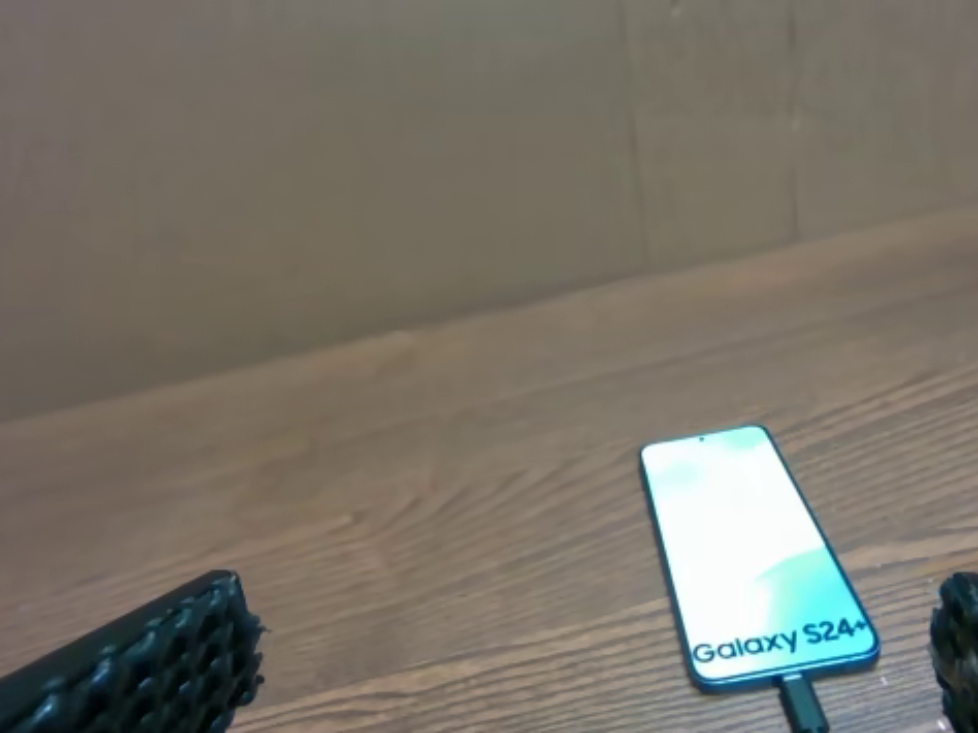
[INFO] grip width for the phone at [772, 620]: 77 mm
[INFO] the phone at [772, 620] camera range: 278 mm
